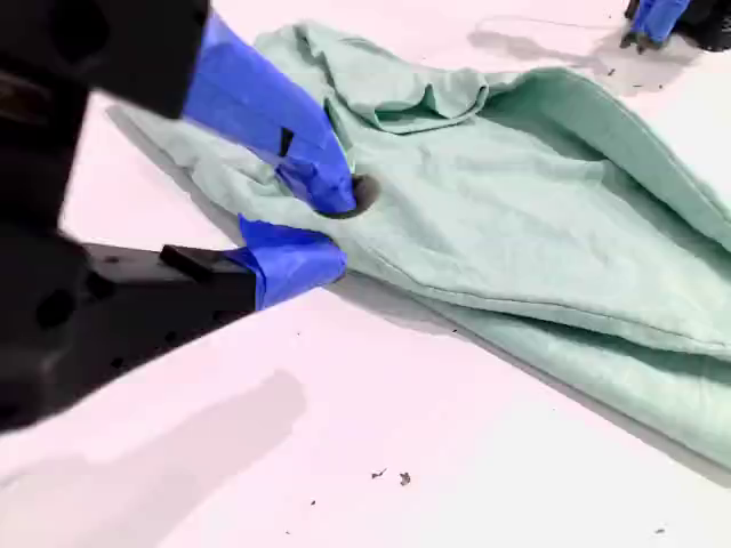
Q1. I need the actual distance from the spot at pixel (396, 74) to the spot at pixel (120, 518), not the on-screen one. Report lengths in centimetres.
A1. 25.2

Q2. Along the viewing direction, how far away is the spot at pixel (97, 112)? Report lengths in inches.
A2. 10.0

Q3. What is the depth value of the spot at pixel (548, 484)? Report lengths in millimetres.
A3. 133

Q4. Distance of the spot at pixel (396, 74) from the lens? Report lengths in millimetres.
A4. 279

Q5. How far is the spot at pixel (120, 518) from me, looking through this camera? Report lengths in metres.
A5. 0.117

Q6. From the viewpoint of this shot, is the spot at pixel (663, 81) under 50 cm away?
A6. Yes.

